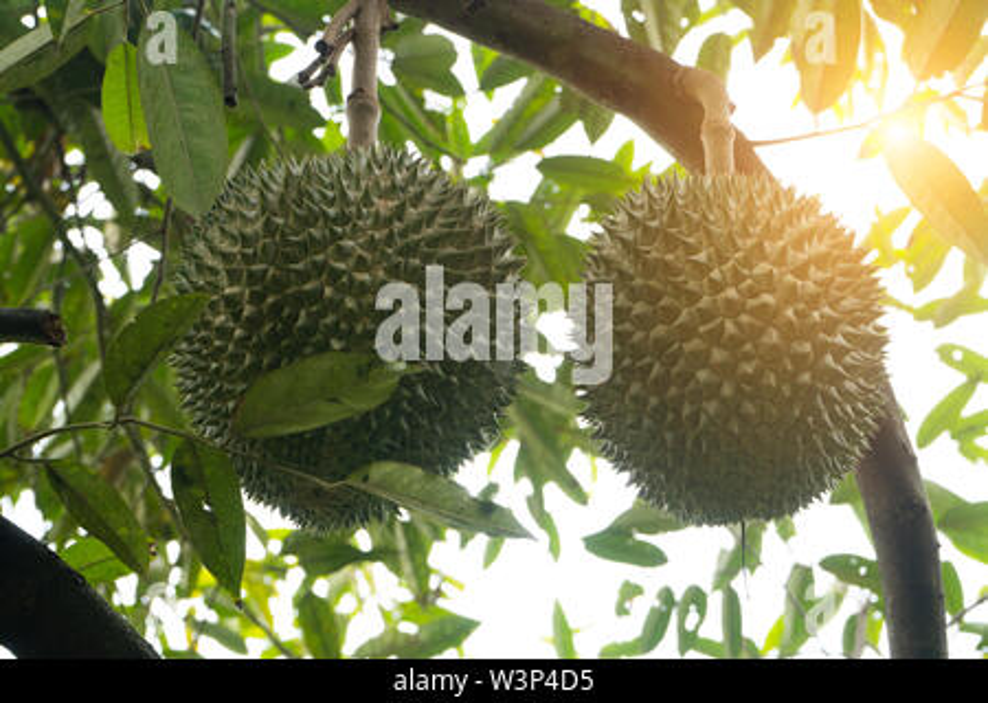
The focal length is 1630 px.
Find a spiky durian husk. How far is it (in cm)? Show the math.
Position in the image: (326, 302)
Edge pixels: (326, 526), (347, 152)
Apparent size = √((347 − 326)² + (526 − 152)²) = 375 px
Real size ≈ 20.1 cm
Depth = focal length × real size / apparent size = 1630 × 20.1 / 375 = 87.4 cm
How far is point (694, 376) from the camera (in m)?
0.869
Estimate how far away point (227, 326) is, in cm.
86.2
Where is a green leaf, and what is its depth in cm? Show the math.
Position in the image: (183, 121)
Edge pixels: (150, 29), (203, 214)
Apparent size = √((203 − 150)² + (214 − 29)²) = 192 px
Real size ≈ 9.9 cm
Depth = focal length × real size / apparent size = 1630 × 9.9 / 192 = 84.0 cm
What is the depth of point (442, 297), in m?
0.860
